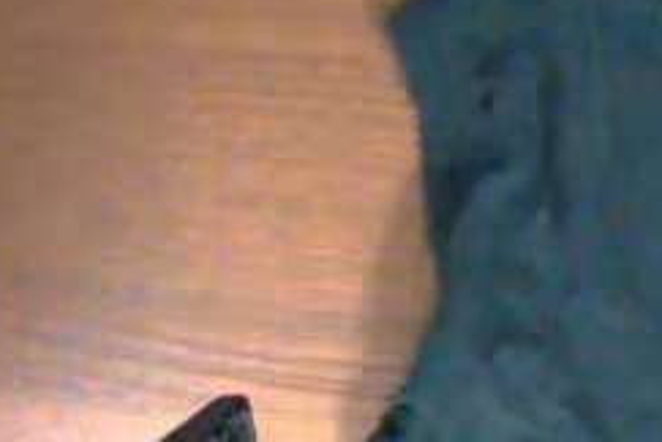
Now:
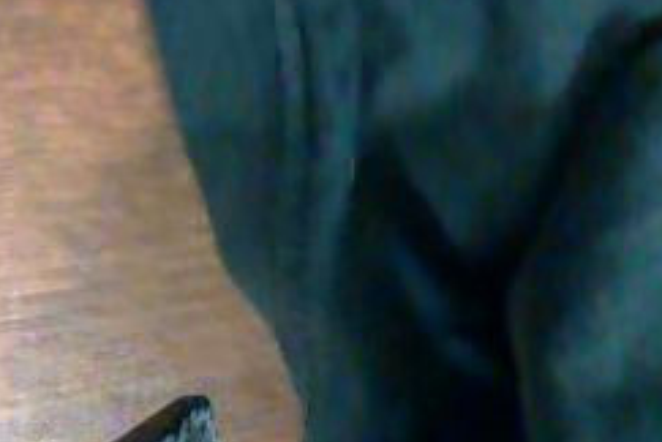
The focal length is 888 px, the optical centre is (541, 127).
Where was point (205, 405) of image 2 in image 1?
on the gripper
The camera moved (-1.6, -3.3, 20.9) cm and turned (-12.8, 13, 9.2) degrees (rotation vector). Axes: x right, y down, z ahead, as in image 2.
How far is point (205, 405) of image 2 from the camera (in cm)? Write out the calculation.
Match in image 1: it moves with the camera, so can't triangulate
Estimated depth: about 9.2 cm
